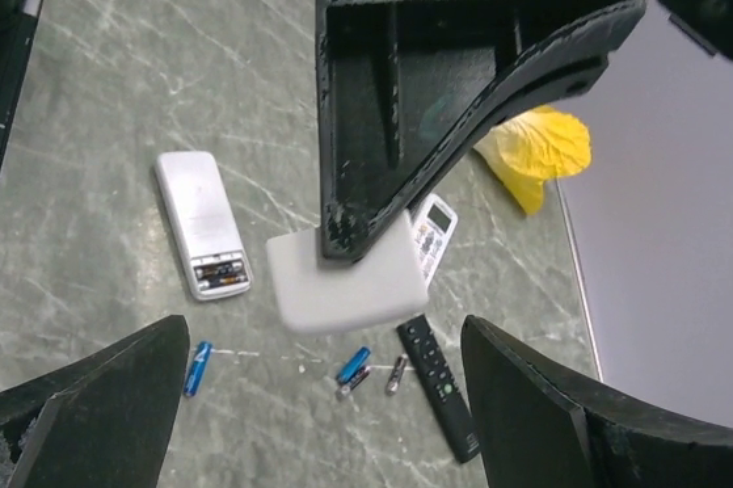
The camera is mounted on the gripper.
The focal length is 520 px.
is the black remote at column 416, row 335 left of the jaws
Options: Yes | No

No

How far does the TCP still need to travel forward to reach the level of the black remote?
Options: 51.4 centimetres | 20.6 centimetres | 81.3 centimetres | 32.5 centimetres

20.6 centimetres

